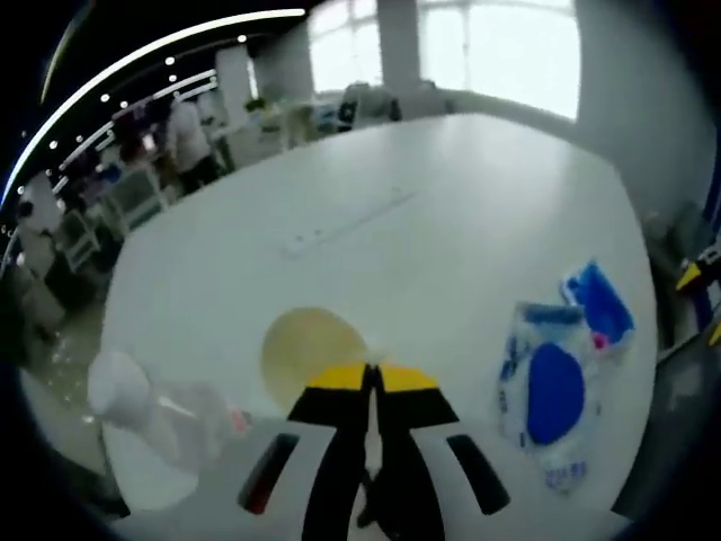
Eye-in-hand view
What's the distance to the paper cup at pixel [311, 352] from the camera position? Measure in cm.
Roughly 11.9cm from the viewpoint.
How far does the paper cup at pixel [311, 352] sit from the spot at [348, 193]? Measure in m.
Estimated: 0.418m.
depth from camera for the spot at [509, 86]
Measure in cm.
Maybe 146.2cm.
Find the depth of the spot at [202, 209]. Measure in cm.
53.2cm or so.
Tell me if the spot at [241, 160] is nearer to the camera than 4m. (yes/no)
yes
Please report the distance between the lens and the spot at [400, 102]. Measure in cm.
Estimated at 112.9cm.
